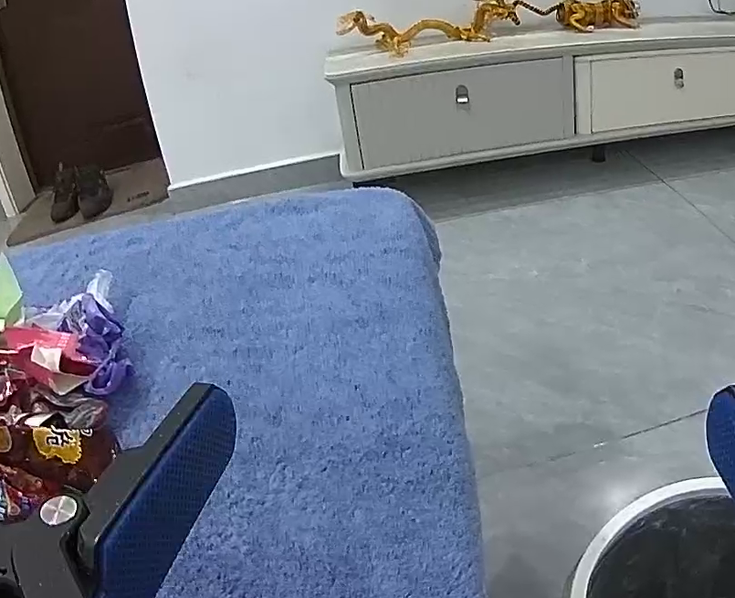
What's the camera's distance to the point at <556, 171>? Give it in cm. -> 158.3
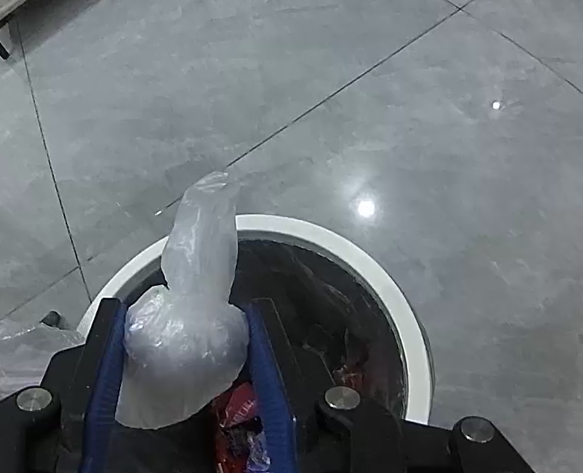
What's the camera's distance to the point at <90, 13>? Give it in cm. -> 106.6
